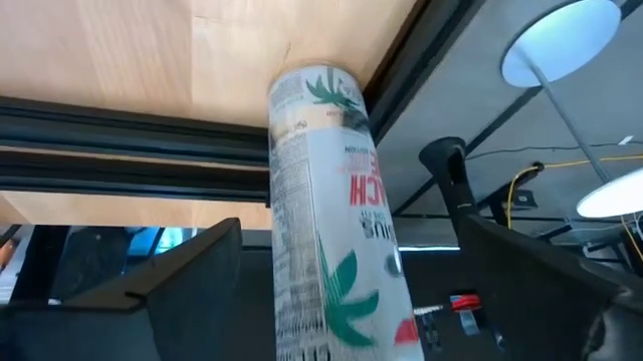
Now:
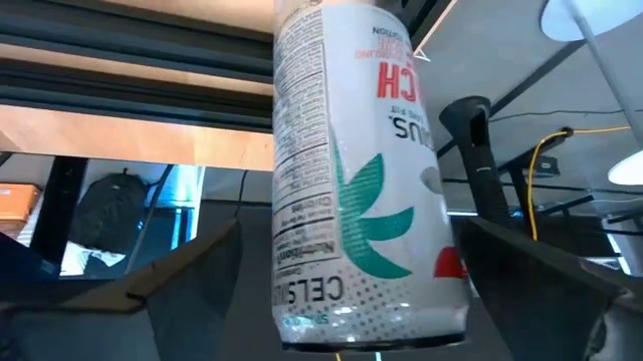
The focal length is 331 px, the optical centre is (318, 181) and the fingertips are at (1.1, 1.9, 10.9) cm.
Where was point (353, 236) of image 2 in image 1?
[337, 317]
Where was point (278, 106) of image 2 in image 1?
[276, 206]
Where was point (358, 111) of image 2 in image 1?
[336, 217]
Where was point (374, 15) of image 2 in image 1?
[346, 136]
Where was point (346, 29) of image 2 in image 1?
[325, 149]
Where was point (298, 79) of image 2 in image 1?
[291, 189]
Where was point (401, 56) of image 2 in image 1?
[367, 166]
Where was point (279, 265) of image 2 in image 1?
[282, 336]
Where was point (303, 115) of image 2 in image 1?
[296, 219]
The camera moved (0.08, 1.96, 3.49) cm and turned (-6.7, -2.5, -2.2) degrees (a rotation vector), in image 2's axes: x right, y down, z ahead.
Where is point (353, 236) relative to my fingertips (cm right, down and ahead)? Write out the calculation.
Same point in image 1: (337, 317)
Lens distortion: small
With the camera's turn undone = (337, 317) rotated by (6.7, 2.5, 2.2) degrees = (346, 275)
Parallax in y = 275 - 236 = 39 px
Pixels from centre = 275 - 181 = 94 px
Depth = (focal length * move down - pixels from centre * move ahead) / parallax = (331 * 1.96 - 94 * 3.49) / 39 = (648.76 - 328.06) / 39 = 320.7 / 39 = 8.2 cm
Right of the camera = (x - centre x) * depth / focal length = (353 - 318) * 8.2 / 331 = 0.9 cm
Down from the camera = (y - centre y) * depth / focal length = (236 - 181) * 8.2 / 331 = 1.4 cm
Offset = (right, down, depth) - fingertips = (0.9, 1.4, 8.2) - (1.1, 1.9, 10.9) = (-0.2, -0.5, -2.7) cm
Between the fingers? maybe
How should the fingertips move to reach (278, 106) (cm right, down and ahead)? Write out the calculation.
Same point in image 1: (276, 206)
Lens distortion: small
With the camera's turn undone = (276, 206) rotated by (6.7, 2.5, 2.2) degrees = (290, 166)
Parallax in y = 166 - 106 = 60 px
Pixels from centre = 166 - 181 = -15 px
Depth = (focal length * move down - pixels from centre * move ahead) / parallax = (331 * 1.96 - (-15) * 3.49) / 60 = (648.76 - (-52.35)) / 60 = 701.11 / 60 = 11.7 cm
Right of the camera = (x - centre x) * depth / focal length = (278 - 318) * 11.7 / 331 = -1.4 cm
Down from the camera = (y - centre y) * depth / focal length = (106 - 181) * 11.7 / 331 = -2.7 cm
Offset = (right, down, depth) - fingertips = (-1.4, -2.7, 11.7) - (1.1, 1.9, 10.9) = (-2.5, -4.6, 0.8) cm
Between the fingers? no
